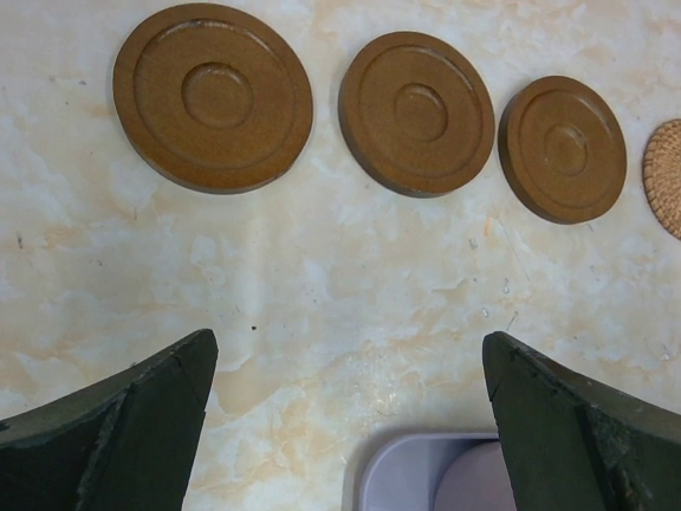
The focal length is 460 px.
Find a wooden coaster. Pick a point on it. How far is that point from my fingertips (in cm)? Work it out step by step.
Where the fingertips would meet: pixel (349, 344), depth ≈ 14.9 cm
Wooden coaster: pixel (213, 94), depth ≈ 26.3 cm
Ahead = object depth - fingertip depth = 26.3 - 14.9 = 11.4 cm
Right of the fingertips ≈ -7.7 cm
Down from the fingertips ≈ -12.8 cm
Distance = √(ahead² + right² + down²) = √(11.4² + (-7.7)² + (-12.8)²) = 18.8 cm
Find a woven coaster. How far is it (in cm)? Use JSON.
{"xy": [680, 162], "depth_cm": 37.5}
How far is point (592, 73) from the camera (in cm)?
36.1
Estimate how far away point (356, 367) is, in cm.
28.0
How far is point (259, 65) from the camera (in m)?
0.27
